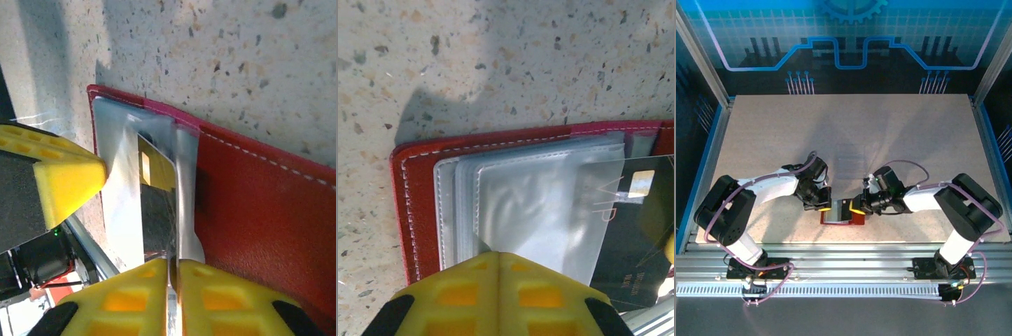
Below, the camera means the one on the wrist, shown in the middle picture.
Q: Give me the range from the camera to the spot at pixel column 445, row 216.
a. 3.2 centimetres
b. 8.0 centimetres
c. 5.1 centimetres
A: b
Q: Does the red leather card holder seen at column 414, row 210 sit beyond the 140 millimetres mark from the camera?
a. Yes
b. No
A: b
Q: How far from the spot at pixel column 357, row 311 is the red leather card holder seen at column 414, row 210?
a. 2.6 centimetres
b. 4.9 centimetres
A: b
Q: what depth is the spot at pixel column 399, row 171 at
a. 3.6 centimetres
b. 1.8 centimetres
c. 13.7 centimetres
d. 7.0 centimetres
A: d
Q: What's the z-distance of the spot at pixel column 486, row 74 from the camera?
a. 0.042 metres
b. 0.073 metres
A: b
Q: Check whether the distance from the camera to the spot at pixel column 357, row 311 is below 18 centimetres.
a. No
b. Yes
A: b
